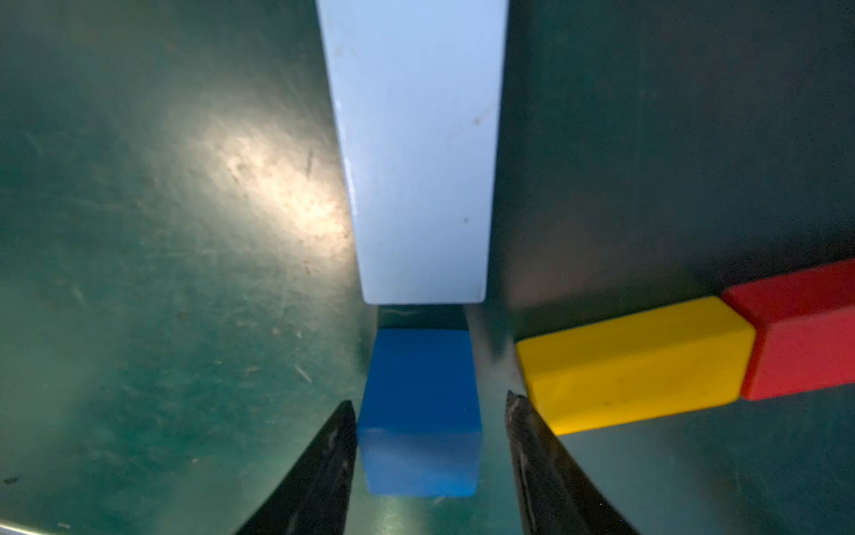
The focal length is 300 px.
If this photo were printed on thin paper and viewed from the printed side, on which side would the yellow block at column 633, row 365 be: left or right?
right

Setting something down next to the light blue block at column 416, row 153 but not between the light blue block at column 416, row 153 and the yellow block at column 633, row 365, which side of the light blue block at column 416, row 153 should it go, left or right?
left

